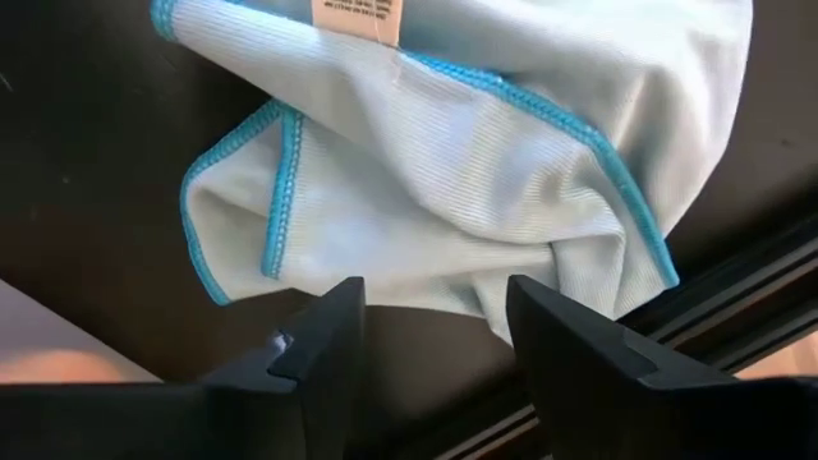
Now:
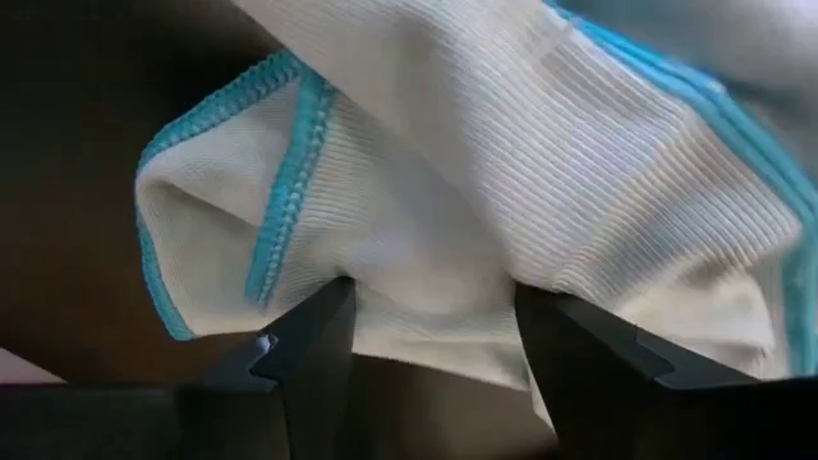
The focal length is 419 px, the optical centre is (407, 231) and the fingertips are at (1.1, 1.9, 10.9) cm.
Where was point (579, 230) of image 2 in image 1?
[463, 181]
